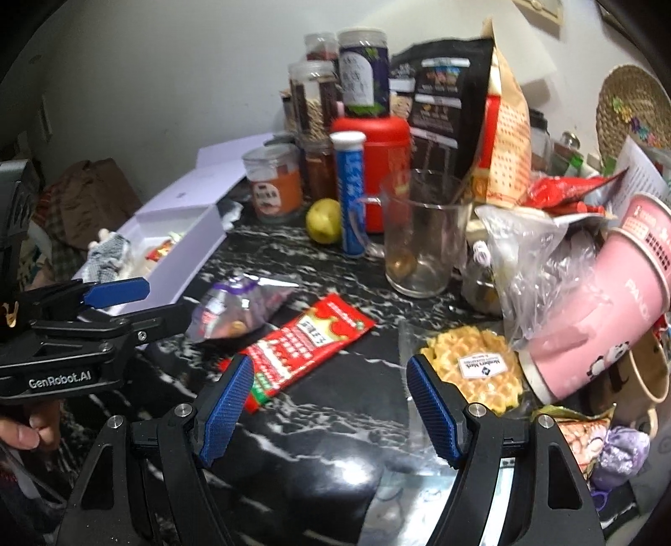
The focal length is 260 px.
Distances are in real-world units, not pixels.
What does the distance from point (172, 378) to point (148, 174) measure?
34.82 inches

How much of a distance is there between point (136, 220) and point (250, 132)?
33.5cm

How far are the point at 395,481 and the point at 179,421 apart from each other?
0.141 metres

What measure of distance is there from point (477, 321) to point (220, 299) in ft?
0.790

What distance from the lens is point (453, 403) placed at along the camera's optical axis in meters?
0.076

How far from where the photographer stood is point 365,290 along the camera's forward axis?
273 millimetres

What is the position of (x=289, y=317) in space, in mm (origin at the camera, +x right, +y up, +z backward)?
(-42, -30, -255)

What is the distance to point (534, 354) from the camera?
144mm

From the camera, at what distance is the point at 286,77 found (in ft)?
1.333

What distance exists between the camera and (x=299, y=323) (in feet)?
0.773

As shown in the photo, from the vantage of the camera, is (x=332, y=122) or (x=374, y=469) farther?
(x=332, y=122)

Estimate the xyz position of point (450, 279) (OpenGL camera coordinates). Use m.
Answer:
(0.123, 0.008, -0.247)

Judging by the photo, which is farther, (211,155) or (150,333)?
(211,155)

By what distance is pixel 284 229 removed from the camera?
0.376 meters

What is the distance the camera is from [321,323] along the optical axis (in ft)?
0.763

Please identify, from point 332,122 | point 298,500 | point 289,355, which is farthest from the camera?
point 332,122

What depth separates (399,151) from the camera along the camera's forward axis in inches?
10.51

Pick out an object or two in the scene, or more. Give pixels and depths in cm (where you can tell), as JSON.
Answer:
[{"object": "clear-wrapped waffle biscuit", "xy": [478, 374]}, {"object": "red snack packet", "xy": [306, 340], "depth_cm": 22.0}, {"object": "white box", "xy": [197, 252], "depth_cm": 32.4}]
